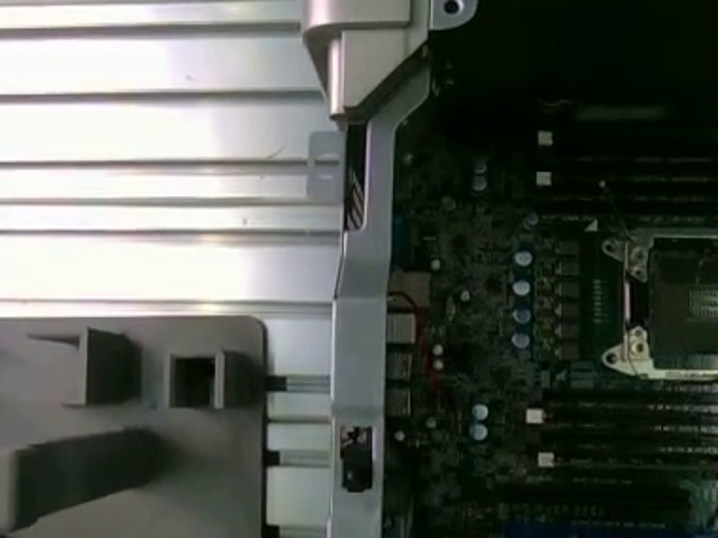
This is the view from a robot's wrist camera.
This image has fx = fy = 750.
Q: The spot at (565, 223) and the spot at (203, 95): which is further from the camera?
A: spot at (203, 95)
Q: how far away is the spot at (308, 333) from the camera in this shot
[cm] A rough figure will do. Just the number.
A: 40
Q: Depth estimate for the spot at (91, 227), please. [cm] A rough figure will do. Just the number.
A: 42
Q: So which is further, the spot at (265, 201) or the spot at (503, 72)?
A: spot at (265, 201)
